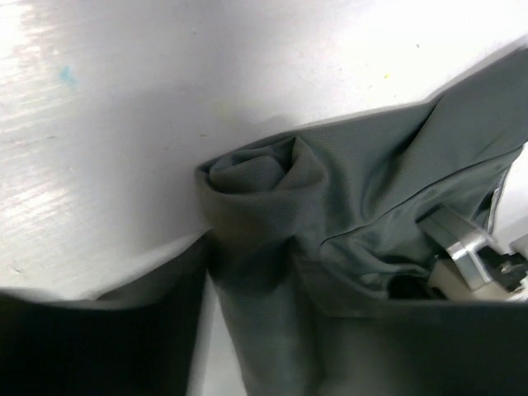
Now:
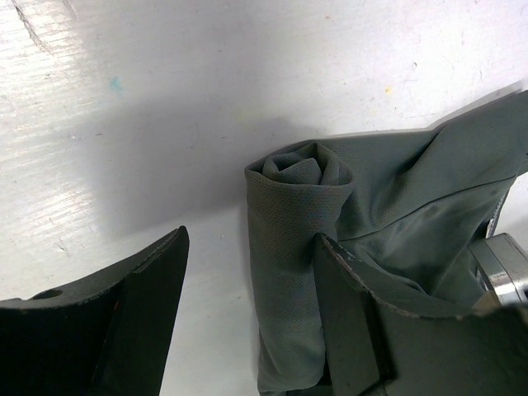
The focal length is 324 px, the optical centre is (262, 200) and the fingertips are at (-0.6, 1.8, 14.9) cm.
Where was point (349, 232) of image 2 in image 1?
[341, 226]
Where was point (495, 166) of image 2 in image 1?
[499, 138]
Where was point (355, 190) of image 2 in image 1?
[344, 183]
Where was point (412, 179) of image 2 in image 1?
[407, 162]
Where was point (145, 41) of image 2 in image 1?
[101, 22]
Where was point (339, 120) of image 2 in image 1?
[333, 110]
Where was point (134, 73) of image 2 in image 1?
[90, 62]
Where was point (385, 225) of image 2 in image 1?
[378, 216]
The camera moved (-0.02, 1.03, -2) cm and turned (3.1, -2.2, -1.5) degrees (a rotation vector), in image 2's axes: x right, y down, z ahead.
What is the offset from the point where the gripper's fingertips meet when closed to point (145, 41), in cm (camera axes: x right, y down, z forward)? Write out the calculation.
Match in image 1: (101, 22)
Lens distortion: small
Without the rotation = (101, 22) rotated by (-3.1, 2.2, 1.5) degrees = (125, 43)
Shift in x = 125 − 145 = -20 px
Pixels from centre = 125 − 262 = -137 px
Depth = (focal length × move right − pixels from centre × move ahead) / shift = (324 × (-0.02) − (-137) × (-2)) / (-20) = (-6.48 − 274) / (-20) = -280.48 / (-20) = 14.0 cm
Right of the camera = (x − centre x) × depth / focal length = (145 − 262) × 14.0 / 324 = -5.1 cm
Down from the camera = (y − centre y) × depth / focal length = (41 − 200) × 14.0 / 324 = -6.9 cm
From the fingertips = (right, down, depth) − fingertips = (-5.1, -6.9, 14.0) − (-0.6, 1.8, 14.9) = (-4.5, -8.7, -0.9) cm
Between the fingers? no
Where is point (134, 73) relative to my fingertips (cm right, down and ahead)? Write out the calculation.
Match in image 1: (90, 62)
Lens distortion: small
Without the rotation = (90, 62) rotated by (-3.1, 2.2, 1.5) degrees = (112, 81)
Shift in x = 112 − 134 = -22 px
Pixels from centre = 112 − 262 = -150 px
Depth = (focal length × move right − pixels from centre × move ahead) / shift = (324 × (-0.02) − (-150) × (-2)) / (-22) = (-6.48 − 300) / (-22) = -306.48 / (-22) = 13.9 cm
Right of the camera = (x − centre x) × depth / focal length = (134 − 262) × 13.9 / 324 = -5.5 cm
Down from the camera = (y − centre y) × depth / focal length = (73 − 200) × 13.9 / 324 = -5.4 cm
From the fingertips = (right, down, depth) − fingertips = (-5.5, -5.4, 13.9) − (-0.6, 1.8, 14.9) = (-4.9, -7.2, -1.0) cm
Between the fingers? no
